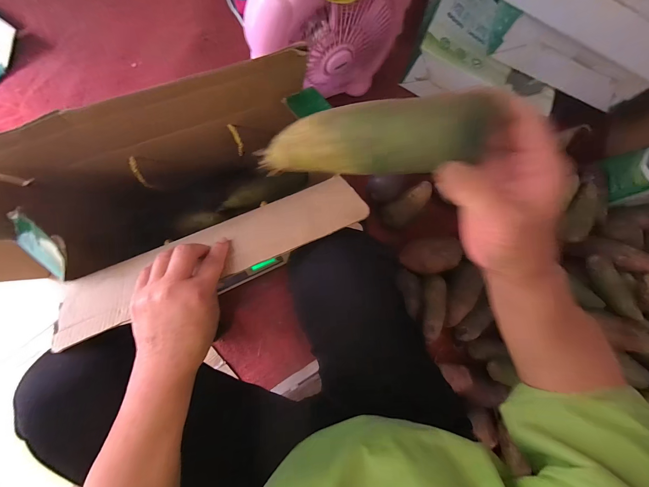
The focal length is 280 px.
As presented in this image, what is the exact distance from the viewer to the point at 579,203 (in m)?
0.699

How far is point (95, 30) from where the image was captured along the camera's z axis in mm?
719

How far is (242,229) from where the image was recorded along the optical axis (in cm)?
33.6

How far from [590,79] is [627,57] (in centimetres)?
21.6

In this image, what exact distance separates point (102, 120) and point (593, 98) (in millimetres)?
1035

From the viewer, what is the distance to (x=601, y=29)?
1.690 feet

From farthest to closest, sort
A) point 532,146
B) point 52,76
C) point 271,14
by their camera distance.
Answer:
point 52,76, point 271,14, point 532,146

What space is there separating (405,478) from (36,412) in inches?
13.56

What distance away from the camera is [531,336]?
0.843 feet

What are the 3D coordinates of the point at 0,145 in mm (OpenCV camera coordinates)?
(-296, -89, 261)

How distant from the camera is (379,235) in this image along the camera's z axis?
762 mm

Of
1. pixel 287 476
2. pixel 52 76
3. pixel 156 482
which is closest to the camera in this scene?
pixel 156 482

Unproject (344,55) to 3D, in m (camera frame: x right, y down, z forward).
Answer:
(0.040, -0.383, 0.583)

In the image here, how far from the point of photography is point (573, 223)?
0.688m

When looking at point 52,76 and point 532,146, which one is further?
point 52,76

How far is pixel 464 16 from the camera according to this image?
2.337 feet

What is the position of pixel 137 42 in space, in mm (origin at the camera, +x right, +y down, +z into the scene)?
(-487, -521, 739)

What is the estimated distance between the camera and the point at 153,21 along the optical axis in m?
0.759

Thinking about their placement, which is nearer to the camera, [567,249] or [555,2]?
[555,2]

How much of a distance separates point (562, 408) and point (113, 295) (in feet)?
1.427

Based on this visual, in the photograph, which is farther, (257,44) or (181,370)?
(257,44)

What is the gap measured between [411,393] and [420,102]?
36.2cm

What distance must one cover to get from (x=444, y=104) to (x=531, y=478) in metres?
0.267
